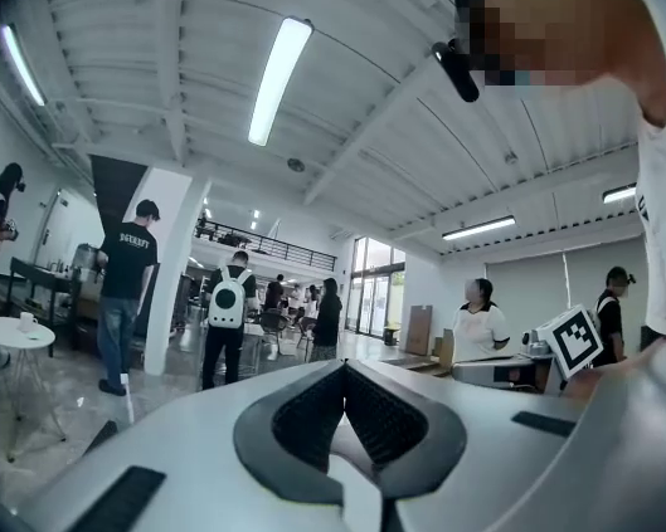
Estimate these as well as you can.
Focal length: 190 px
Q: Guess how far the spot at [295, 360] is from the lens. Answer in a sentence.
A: The camera is separated from the spot at [295, 360] by 2782 millimetres.
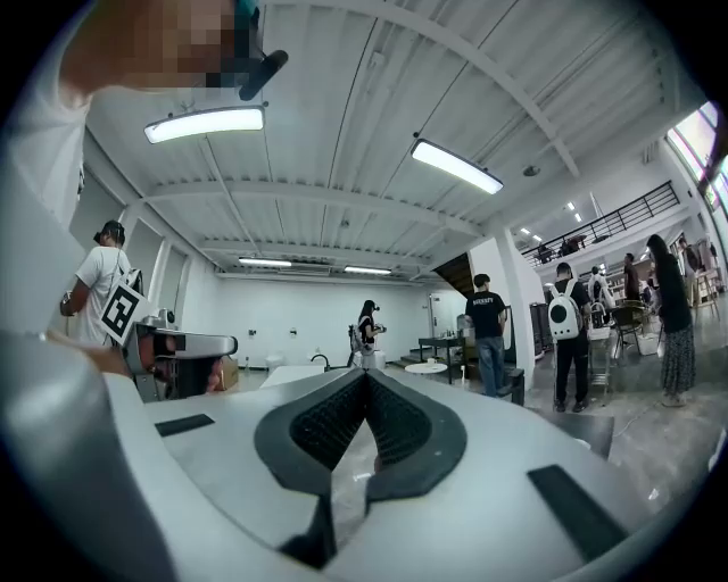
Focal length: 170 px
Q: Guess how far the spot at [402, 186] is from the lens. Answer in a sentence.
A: The camera is separated from the spot at [402, 186] by 2041 millimetres.
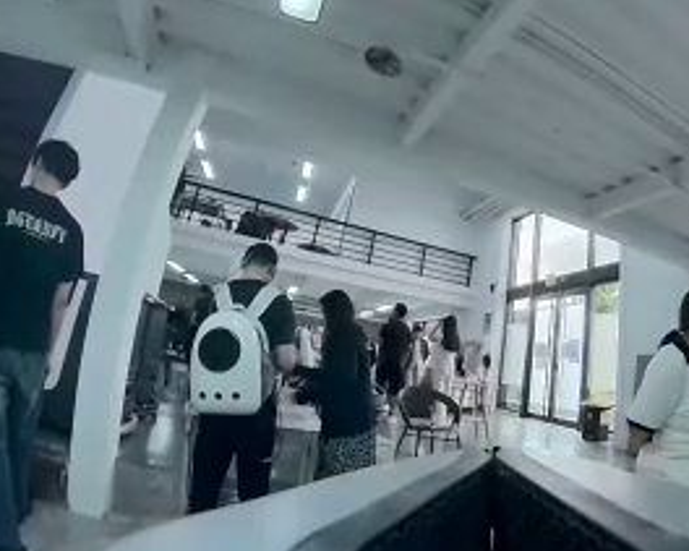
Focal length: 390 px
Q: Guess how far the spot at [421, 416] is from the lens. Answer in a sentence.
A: The camera is separated from the spot at [421, 416] by 2949 millimetres.
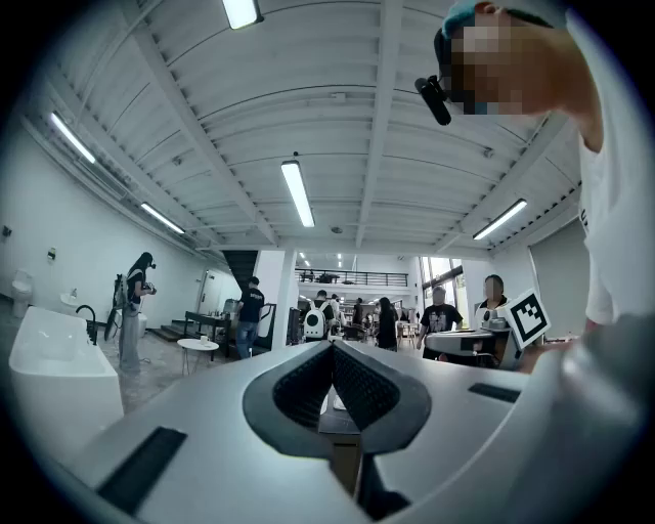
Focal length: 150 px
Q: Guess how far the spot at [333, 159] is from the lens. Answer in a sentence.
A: The camera is separated from the spot at [333, 159] by 1600 millimetres.
